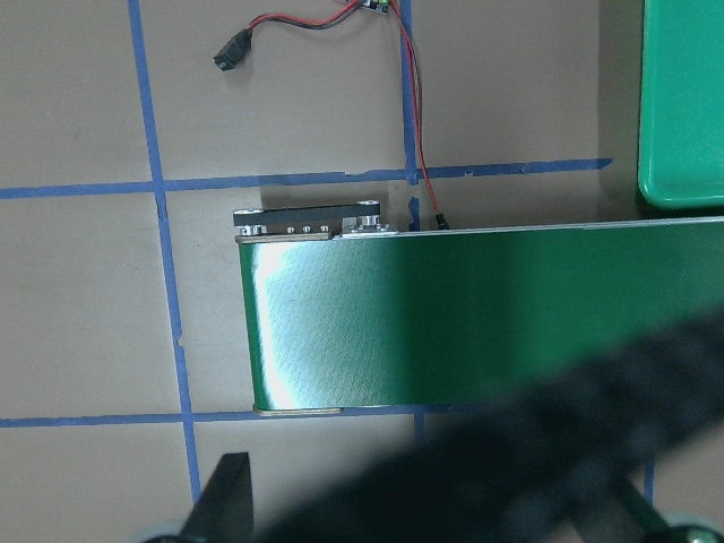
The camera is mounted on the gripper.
1. Less than 21 centimetres from the camera: is that where the spot at pixel (594, 204) is?
A) No
B) Yes
A)
2. What depth does the camera see the spot at pixel (584, 128) at?
A) 47.9 centimetres
B) 86.7 centimetres
C) 26.5 centimetres
A)
3. checking depth order, the spot at pixel (88, 34) or the spot at pixel (106, 482) nearer the camera?
A) the spot at pixel (106, 482)
B) the spot at pixel (88, 34)
B)
4. How much distance separates the camera from the spot at pixel (429, 221)?
A) 49.7 centimetres
B) 29.1 centimetres
A)
5. Camera distance of the spot at pixel (37, 218)?
A) 27.3 centimetres
B) 50.3 centimetres
C) 14.8 centimetres
B)
